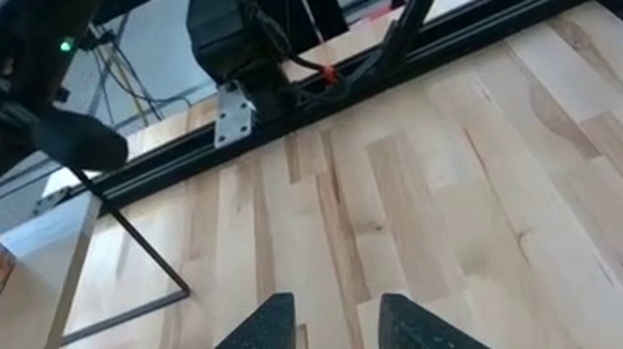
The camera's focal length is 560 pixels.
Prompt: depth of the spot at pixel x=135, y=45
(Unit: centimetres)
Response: About 337.9 centimetres

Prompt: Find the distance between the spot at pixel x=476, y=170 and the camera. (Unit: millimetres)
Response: About 500 millimetres

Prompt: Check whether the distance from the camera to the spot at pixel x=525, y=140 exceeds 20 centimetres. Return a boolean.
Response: True

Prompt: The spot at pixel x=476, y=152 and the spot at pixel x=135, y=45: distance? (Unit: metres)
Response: About 3.194 metres

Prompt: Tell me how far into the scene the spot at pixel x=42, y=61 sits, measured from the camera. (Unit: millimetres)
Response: About 365 millimetres

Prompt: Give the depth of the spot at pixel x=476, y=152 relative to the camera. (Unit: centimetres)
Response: About 51.7 centimetres

